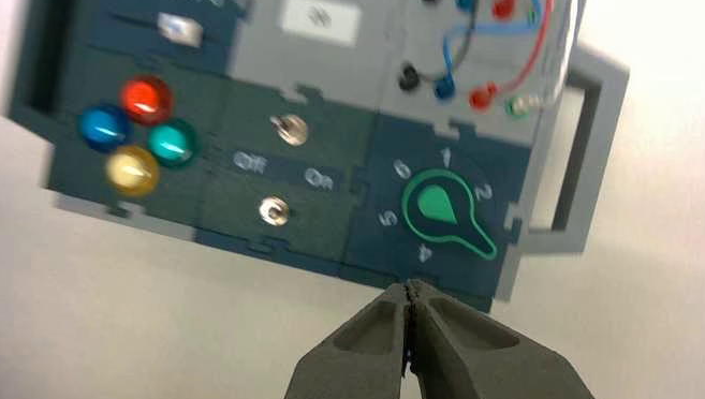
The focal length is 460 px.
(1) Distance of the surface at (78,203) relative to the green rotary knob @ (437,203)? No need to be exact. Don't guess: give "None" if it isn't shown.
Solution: 24 centimeters
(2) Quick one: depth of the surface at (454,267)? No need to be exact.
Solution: 28 centimeters
